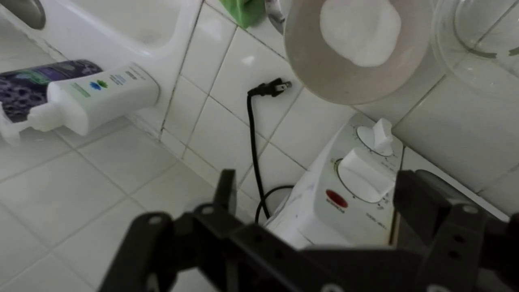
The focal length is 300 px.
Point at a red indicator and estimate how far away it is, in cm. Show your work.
Location: (336, 199)
Edges: (326, 190), (347, 206)
Size in the image = √((347 - 326)² + (206 - 190)²) = 26 px
Physical size ≈ 1.7 cm
Distance from the camera = focal length · physical size / size in the image = 300 · 1.7 / 26 = 19.6 cm
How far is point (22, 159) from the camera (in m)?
0.40
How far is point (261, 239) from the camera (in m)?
0.09
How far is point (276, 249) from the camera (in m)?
0.09
